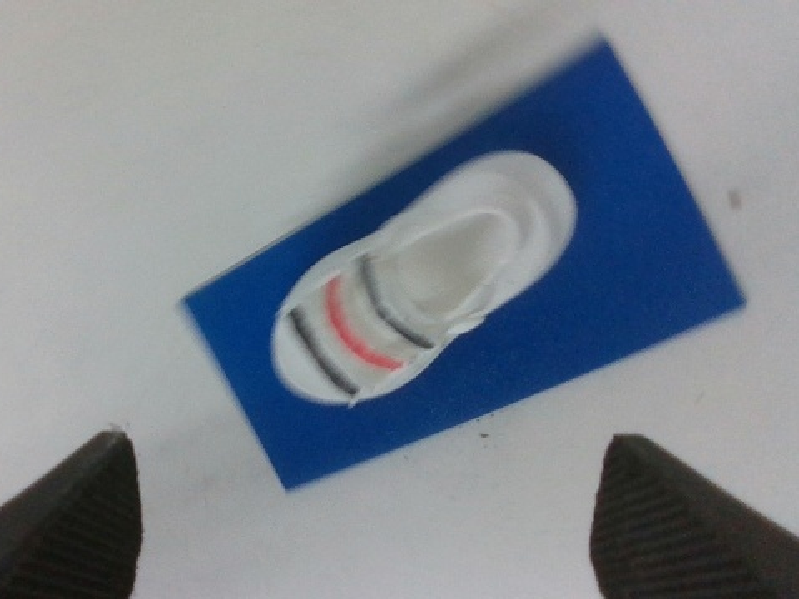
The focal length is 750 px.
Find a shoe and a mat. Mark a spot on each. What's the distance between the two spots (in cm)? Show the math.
Shoe: pixel (430, 273), depth ≈ 24.7 cm
Mat: pixel (621, 217), depth ≈ 25.5 cm
Offset in the image plane ≈ 6.8 cm
Depth offset = 25.5 − 24.7 = 0.8 cm
Straight-line distance = √(offset in the image plane² + depth offset²) = √(6.8² + 0.8²) = 6.8 cm
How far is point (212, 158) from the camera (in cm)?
29.9
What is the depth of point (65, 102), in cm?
31.4
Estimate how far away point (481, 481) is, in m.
0.295
